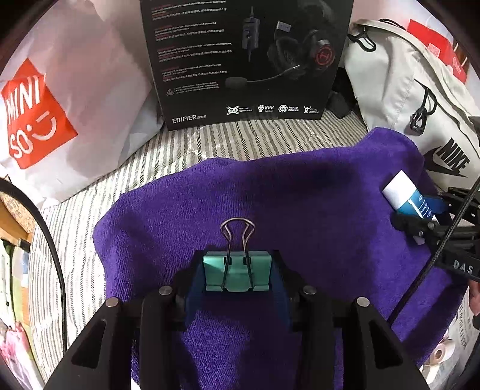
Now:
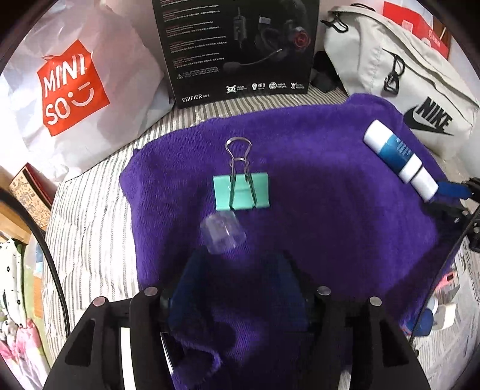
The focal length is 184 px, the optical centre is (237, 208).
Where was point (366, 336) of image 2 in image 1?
on the gripper
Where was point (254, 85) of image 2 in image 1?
[261, 106]
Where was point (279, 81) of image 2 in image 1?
[291, 103]
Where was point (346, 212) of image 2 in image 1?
[354, 291]
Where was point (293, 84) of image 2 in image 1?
[307, 108]
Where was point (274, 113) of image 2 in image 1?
[287, 162]
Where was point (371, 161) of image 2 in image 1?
[387, 219]
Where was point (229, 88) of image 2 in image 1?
[230, 108]
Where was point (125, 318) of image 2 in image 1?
on the gripper
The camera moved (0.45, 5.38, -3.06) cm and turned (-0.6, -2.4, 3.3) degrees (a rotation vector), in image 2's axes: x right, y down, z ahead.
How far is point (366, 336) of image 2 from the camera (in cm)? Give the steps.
Match in image 1: it moves with the camera, so can't triangulate
Depth by eye ≈ 4.6 cm
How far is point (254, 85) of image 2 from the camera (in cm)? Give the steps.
Match in image 1: (261, 106)
Lens distortion: too large to triangulate
Depth by eye ≈ 22.3 cm
